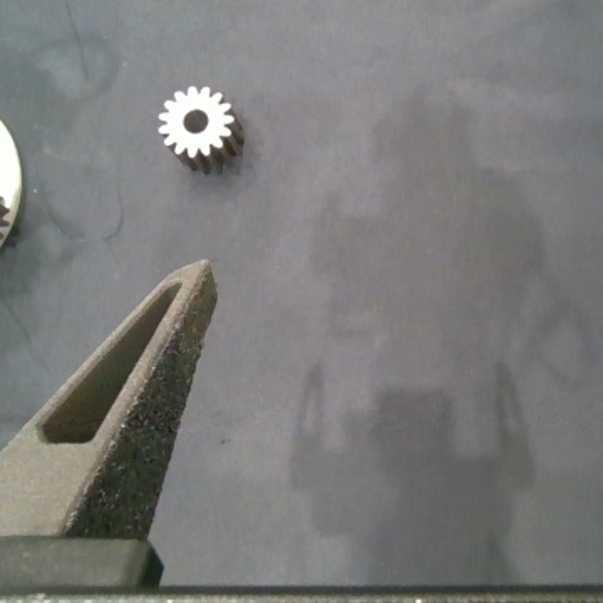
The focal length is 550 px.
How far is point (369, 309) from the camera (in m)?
0.314
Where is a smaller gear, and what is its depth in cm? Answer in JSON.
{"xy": [201, 128], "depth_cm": 31.6}
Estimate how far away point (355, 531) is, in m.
0.296
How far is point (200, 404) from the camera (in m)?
0.307
